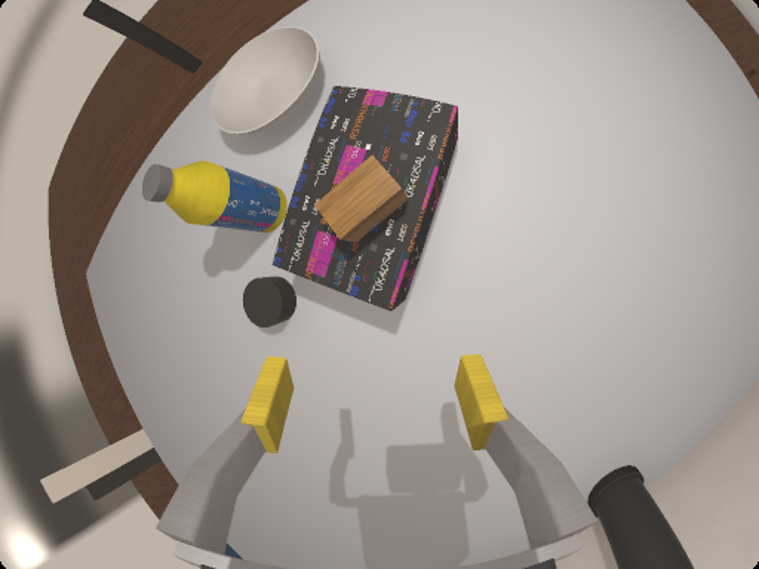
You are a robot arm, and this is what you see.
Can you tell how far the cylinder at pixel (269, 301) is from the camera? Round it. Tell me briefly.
31 centimeters or so.

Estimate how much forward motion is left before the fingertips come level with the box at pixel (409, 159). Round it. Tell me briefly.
15 centimeters ahead.

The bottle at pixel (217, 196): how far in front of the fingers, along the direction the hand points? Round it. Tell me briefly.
Around 14 centimeters forward.

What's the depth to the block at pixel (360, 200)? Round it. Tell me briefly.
Around 19 centimeters.

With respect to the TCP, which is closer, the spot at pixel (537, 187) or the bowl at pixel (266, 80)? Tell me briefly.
closer: the spot at pixel (537, 187)

